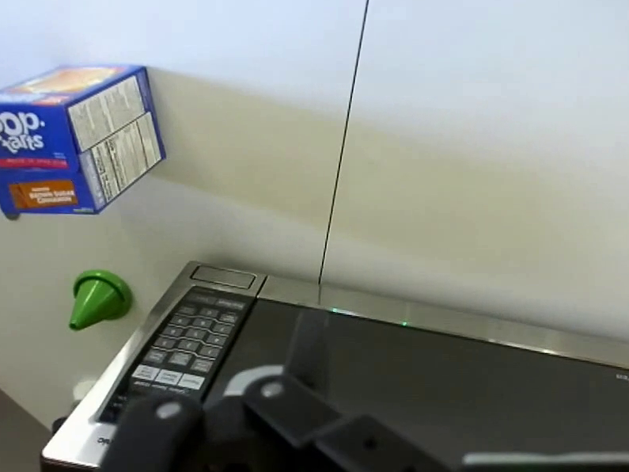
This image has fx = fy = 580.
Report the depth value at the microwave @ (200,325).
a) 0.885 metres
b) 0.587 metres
b
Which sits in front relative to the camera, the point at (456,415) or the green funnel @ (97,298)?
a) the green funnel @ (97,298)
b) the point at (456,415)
b
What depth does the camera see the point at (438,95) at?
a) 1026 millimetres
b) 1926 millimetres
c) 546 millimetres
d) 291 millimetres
c
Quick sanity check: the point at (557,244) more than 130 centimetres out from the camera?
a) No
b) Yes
a
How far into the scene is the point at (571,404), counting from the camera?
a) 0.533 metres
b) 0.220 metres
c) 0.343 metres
a
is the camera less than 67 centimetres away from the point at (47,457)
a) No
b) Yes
b
